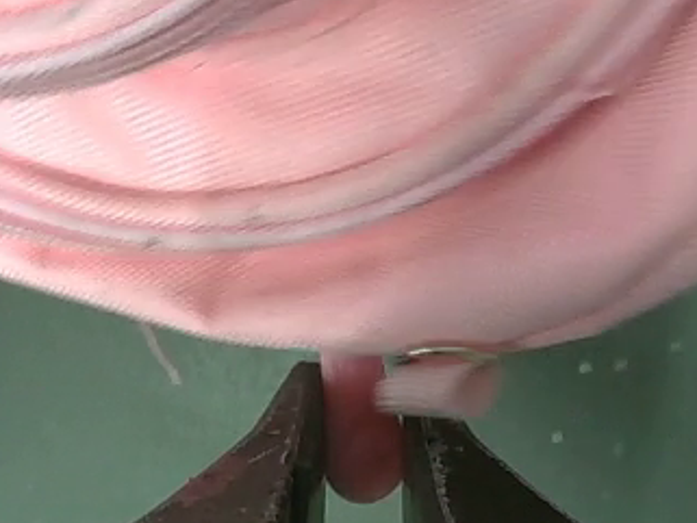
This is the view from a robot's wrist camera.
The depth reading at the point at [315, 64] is 89 mm.
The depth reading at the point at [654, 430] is 162 mm.
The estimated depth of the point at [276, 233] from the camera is 98 mm.
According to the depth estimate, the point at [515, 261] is 92 mm from the camera.
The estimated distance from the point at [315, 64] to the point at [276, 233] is 20 mm.
